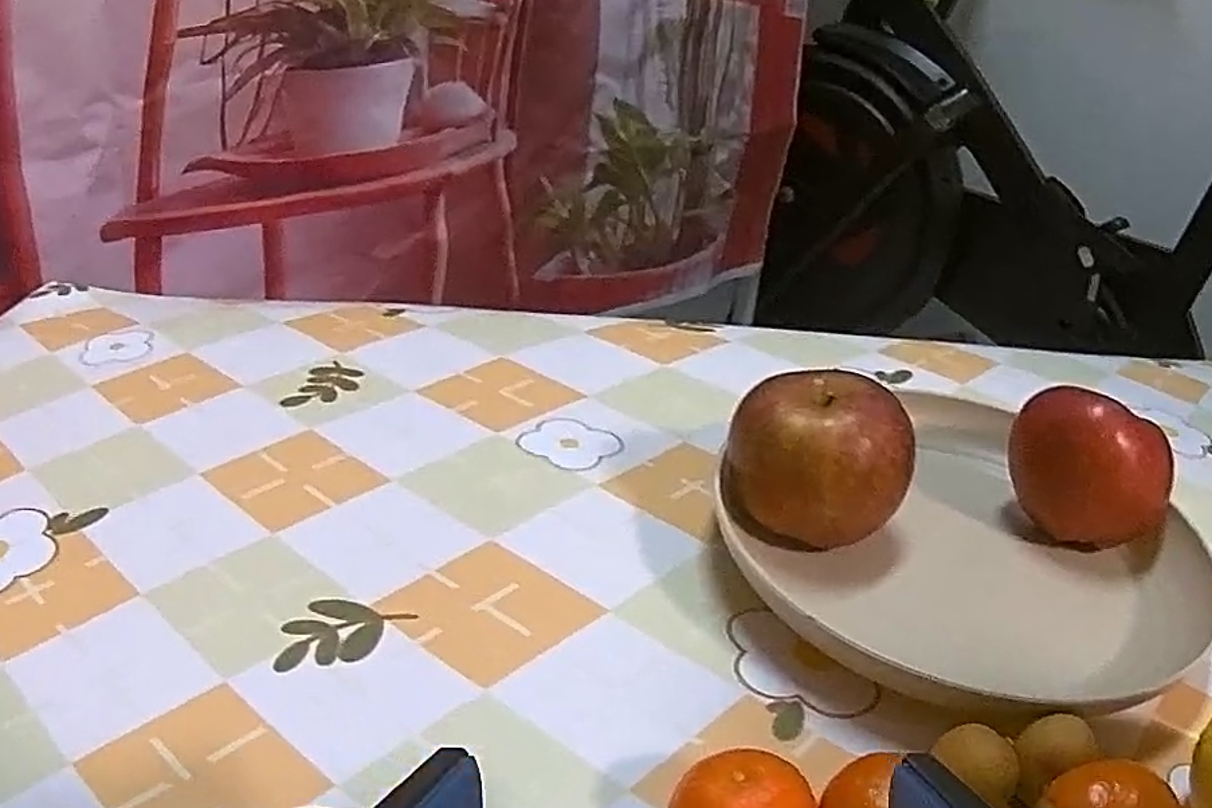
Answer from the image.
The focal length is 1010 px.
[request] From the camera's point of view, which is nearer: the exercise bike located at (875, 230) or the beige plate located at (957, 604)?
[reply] the beige plate
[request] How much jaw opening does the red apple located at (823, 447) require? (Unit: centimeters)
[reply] about 6.6 cm
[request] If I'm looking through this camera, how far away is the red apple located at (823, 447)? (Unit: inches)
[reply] about 13.0 in
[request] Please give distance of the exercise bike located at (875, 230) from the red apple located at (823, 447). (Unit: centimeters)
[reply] about 118.2 cm
